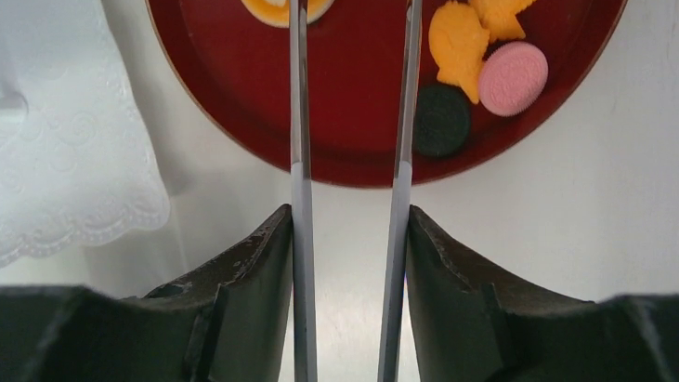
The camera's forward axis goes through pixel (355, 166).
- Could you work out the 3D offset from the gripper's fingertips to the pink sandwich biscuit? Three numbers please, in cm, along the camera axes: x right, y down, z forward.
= (9.9, -7.4, 9.4)
